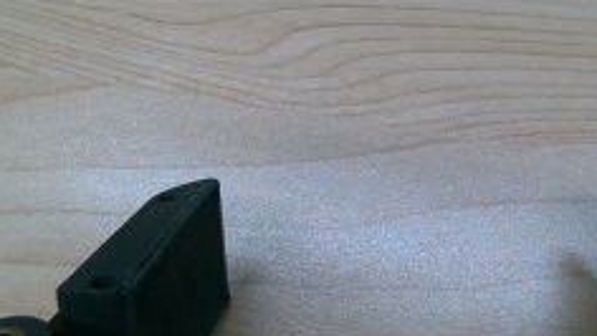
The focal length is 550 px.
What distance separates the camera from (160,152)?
0.123 metres

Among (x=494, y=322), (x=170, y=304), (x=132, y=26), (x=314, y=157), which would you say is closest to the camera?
(x=170, y=304)

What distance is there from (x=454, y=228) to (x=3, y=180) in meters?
0.095

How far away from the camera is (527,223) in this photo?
0.105 metres

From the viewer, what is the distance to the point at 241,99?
0.128 metres

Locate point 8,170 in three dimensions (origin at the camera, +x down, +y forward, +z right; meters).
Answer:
(0.001, 0.125, -0.061)

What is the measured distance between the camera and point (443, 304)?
0.099 meters

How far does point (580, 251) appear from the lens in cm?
10.0

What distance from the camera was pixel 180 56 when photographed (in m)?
0.137

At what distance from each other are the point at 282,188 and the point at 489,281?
0.046 meters

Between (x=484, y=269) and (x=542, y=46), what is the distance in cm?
6.0

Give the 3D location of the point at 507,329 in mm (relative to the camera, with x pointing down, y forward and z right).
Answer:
(29, 95, 38)

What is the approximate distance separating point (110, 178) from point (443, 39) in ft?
0.271

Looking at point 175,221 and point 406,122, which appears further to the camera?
point 406,122

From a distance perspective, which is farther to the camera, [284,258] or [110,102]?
[110,102]

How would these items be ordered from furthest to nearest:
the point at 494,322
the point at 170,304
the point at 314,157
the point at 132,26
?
the point at 132,26 > the point at 314,157 > the point at 494,322 > the point at 170,304

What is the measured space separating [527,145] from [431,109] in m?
0.022

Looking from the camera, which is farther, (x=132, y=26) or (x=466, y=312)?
(x=132, y=26)

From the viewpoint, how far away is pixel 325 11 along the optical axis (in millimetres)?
140

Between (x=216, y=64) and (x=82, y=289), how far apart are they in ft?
0.261

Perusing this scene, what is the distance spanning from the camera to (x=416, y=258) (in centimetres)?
10.4

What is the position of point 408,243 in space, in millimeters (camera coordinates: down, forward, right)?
(15, 106, 22)

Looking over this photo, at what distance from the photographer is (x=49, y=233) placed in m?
0.116
